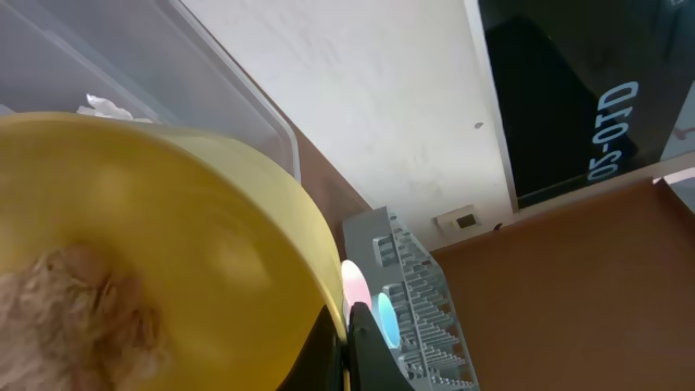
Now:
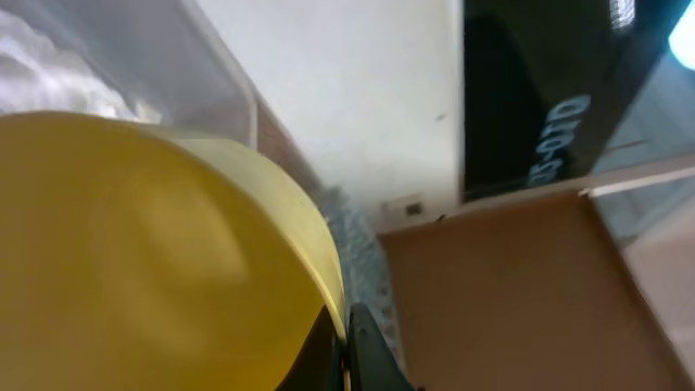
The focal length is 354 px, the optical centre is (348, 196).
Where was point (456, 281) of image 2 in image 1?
[523, 292]
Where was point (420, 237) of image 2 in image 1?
[478, 249]
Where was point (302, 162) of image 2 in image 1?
[347, 187]
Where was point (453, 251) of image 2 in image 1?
[515, 260]
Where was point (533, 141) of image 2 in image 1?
[589, 133]
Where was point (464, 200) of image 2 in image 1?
[518, 206]
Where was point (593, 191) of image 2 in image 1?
[668, 178]
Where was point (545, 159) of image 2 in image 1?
[603, 151]
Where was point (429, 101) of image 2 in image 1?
[464, 111]
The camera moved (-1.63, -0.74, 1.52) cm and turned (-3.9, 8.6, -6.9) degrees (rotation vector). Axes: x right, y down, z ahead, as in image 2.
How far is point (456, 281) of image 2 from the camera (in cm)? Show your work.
In image 1: (523, 292)
Lens distortion: small
Without the rotation = (523, 292) rotated by (3.9, -8.6, 6.9) degrees = (449, 278)
Parallax in x = 449 - 456 = -7 px, too small to triangulate
Depth ~ 112.3 cm
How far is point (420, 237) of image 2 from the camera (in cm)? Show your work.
In image 1: (478, 249)
Lens distortion: small
Without the rotation = (478, 249) rotated by (3.9, -8.6, 6.9) degrees = (414, 234)
Parallax in x = 414 - 420 = -6 px, too small to triangulate
Depth ~ 123.1 cm
